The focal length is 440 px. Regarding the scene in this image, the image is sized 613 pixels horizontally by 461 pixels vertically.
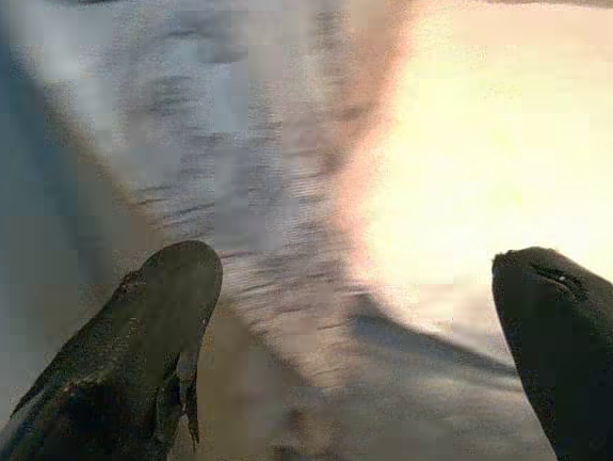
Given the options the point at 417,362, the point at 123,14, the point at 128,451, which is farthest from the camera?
the point at 417,362

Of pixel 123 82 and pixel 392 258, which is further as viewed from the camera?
pixel 392 258

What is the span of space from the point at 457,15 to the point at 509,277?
1000mm

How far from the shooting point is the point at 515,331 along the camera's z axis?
0.089 m

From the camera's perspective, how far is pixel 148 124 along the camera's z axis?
20.3 cm

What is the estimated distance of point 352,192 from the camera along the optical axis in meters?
0.456

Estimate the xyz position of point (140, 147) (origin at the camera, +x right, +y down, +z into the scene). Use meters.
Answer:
(-0.077, -0.038, 0.205)

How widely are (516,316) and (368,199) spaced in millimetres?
361

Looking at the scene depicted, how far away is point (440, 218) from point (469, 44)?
57.0cm

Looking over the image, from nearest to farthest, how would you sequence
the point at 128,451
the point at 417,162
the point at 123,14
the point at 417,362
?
the point at 128,451 → the point at 123,14 → the point at 417,362 → the point at 417,162

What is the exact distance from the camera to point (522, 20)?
0.893 m

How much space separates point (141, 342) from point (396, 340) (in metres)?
0.317

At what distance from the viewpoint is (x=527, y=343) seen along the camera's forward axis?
3.31 inches

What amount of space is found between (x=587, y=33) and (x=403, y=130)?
582mm

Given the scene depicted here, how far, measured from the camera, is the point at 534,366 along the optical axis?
82 mm

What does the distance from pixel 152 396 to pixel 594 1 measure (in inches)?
42.45

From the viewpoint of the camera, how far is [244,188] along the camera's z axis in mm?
234

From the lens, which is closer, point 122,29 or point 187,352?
point 187,352

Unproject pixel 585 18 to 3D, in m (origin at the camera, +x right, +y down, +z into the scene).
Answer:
(0.573, -0.434, 0.871)

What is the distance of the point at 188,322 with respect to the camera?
81 millimetres

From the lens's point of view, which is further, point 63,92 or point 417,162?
point 417,162

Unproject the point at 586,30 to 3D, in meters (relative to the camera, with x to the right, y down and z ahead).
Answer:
(0.555, -0.396, 0.840)

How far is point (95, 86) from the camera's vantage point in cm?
19.0
